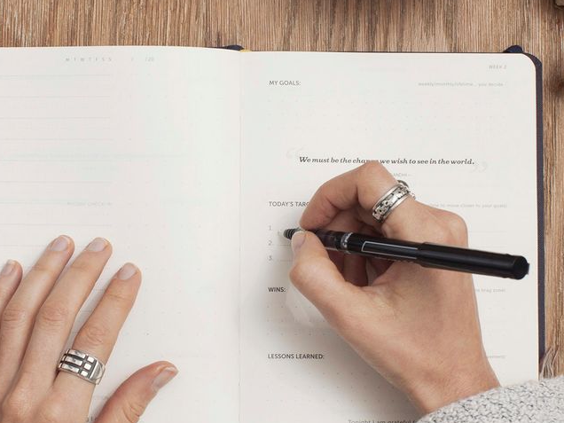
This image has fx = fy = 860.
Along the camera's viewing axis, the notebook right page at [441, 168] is 41.7 cm out.
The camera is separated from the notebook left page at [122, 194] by 41.5 cm.
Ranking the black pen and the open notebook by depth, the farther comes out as the open notebook.
